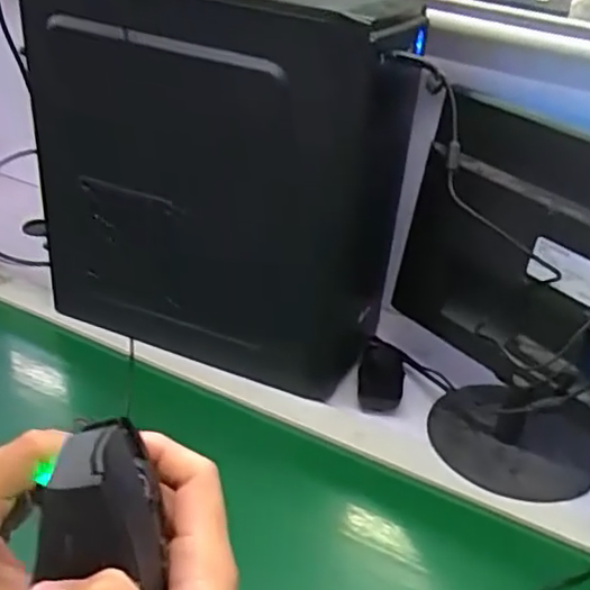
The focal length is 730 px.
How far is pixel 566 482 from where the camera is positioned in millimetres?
729

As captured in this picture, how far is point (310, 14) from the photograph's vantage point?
659 mm

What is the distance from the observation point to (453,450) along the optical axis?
2.520 ft

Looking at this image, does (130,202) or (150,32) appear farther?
(130,202)

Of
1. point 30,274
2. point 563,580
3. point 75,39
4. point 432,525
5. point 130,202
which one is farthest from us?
point 30,274

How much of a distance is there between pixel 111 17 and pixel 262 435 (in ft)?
1.448

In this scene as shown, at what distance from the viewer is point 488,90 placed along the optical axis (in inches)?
34.12

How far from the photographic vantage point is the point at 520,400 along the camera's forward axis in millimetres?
743

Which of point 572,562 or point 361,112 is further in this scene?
point 361,112

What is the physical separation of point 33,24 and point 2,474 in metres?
0.596

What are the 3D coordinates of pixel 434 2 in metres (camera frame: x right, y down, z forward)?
(0.155, -0.320, 0.823)

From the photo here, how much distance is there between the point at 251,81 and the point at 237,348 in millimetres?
318

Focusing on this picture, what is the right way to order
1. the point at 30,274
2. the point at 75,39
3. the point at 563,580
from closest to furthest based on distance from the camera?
1. the point at 563,580
2. the point at 75,39
3. the point at 30,274

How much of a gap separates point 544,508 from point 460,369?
263 mm

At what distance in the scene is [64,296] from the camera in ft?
3.097

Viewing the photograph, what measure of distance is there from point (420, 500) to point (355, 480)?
7.1cm

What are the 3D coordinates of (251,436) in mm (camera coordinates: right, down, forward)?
(-48, 156, 791)

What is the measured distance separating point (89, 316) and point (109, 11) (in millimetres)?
370

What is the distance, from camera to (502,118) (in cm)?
75.2

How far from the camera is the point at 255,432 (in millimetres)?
797

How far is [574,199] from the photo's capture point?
72.3 centimetres

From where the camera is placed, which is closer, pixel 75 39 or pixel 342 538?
pixel 342 538

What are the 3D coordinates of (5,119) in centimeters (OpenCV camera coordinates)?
(-43.5, -26.1, 115.8)
